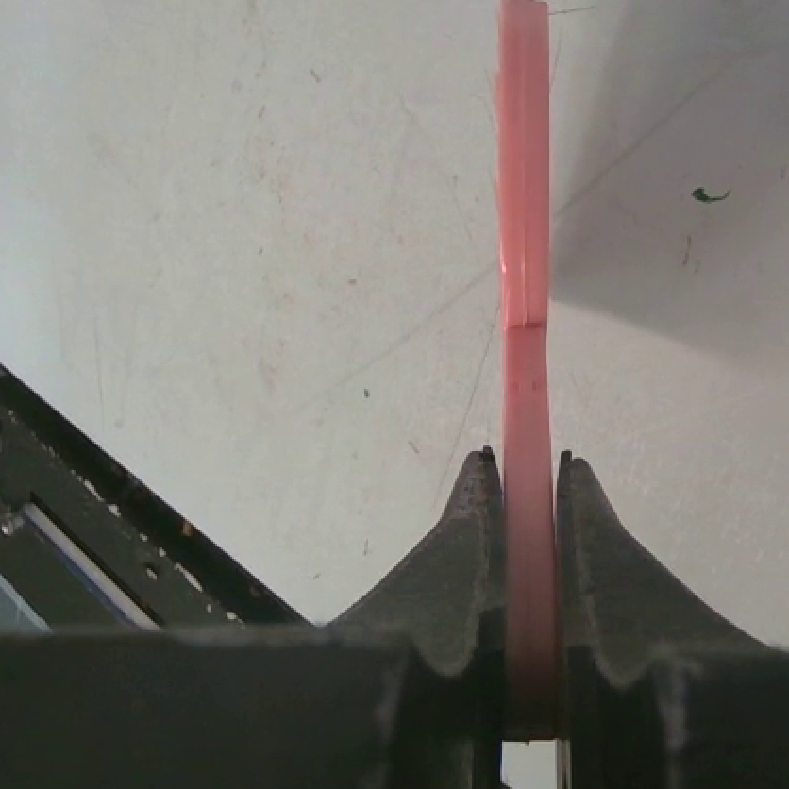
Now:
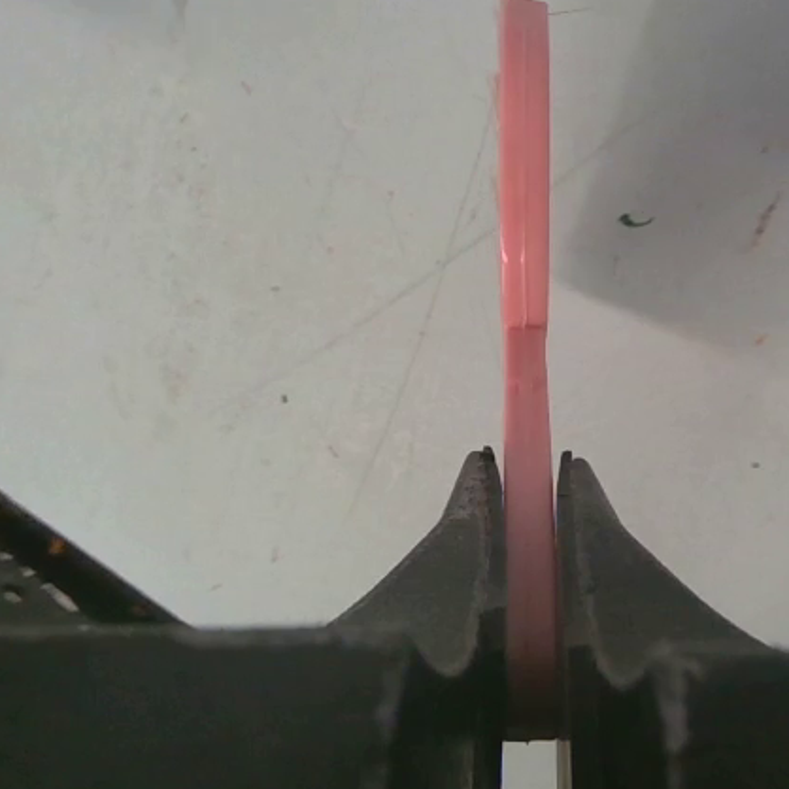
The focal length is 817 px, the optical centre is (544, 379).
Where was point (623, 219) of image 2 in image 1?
[697, 194]
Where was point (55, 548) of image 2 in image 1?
[186, 530]
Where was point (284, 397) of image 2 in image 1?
[366, 391]
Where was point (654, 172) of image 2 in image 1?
[730, 139]
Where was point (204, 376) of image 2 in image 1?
[295, 370]
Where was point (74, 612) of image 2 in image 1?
[200, 592]
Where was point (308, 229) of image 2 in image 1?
[379, 219]
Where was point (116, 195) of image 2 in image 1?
[208, 192]
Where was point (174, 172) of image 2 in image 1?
[257, 167]
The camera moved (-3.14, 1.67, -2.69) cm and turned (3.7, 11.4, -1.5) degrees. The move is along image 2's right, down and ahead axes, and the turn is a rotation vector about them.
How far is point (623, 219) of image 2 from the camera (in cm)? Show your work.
Same point in image 1: (697, 194)
Lens distortion: small
With the camera's turn undone = (697, 194) rotated by (-3.7, -11.4, 1.5) degrees = (536, 253)
Disparity in x = 536 - 623 = -87 px
Pixels from centre = 536 - 544 = -8 px
Depth = (focal length * move right - pixels from centre * move ahead) / disparity = (817 * (-3.14) - (-8) * (-2.69)) / (-87) = (-2565.38 - 21.52) / (-87) = -2586.9 / (-87) = 29.7 cm
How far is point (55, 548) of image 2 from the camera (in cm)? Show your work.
Same point in image 1: (186, 530)
Lens distortion: small
With the camera's turn undone = (186, 530) rotated by (-3.7, -11.4, 1.5) degrees = (-42, 594)
Disparity in x = -42 - 55 = -97 px
Pixels from centre = -42 - 544 = -586 px
Depth = (focal length * move right - pixels from centre * move ahead) / disparity = (817 * (-3.14) - (-586) * (-2.69)) / (-97) = (-2565.38 - 1576.34) / (-97) = -4141.72 / (-97) = 42.7 cm
